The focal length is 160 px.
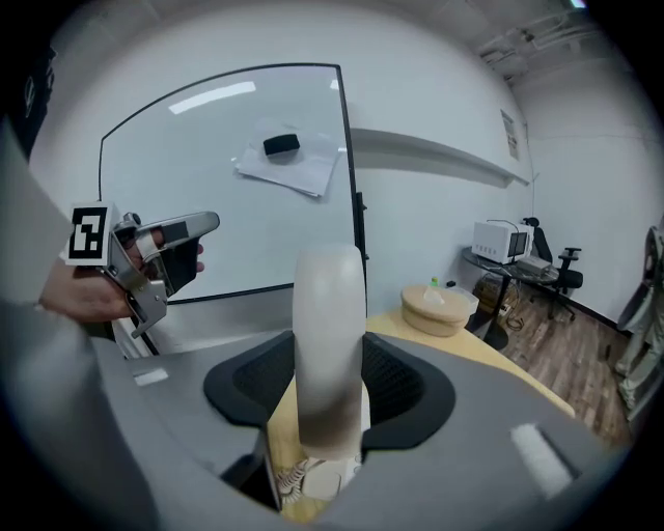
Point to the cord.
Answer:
(283, 484)

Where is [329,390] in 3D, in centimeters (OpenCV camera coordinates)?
(-0.2, 8.4, 8.7)

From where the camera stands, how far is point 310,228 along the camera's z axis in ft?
1.80

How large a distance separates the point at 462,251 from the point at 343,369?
4.970 ft

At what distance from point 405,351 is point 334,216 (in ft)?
1.74

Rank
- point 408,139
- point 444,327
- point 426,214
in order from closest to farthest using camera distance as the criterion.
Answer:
1. point 444,327
2. point 408,139
3. point 426,214

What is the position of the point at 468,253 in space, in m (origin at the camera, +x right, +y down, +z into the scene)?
(1.097, -0.074, 1.039)

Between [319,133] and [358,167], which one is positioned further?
[358,167]

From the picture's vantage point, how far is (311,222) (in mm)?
542

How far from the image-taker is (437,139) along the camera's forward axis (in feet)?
2.32

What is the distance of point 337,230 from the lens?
0.57 m

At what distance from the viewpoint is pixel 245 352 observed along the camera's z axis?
2.43 inches

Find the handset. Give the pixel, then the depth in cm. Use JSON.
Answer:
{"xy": [331, 341], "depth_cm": 9.0}

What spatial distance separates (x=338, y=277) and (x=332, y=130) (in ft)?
1.98

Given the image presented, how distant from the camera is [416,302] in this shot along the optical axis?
17.02 inches

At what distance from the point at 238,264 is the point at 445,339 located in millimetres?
721

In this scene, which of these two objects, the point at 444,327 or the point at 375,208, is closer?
the point at 444,327

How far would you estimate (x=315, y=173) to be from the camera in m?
0.49

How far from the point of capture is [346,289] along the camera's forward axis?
96mm
